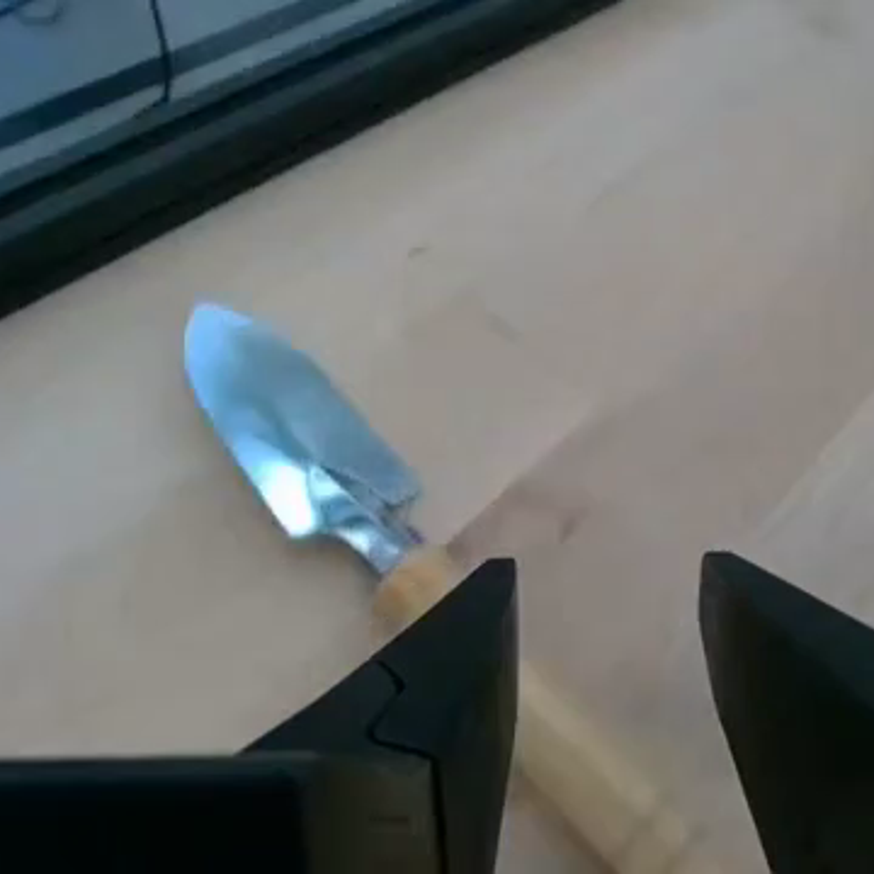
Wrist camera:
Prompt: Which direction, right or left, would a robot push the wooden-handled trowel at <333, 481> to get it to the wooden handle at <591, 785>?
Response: right

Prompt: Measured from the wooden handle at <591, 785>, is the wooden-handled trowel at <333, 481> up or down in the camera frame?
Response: up

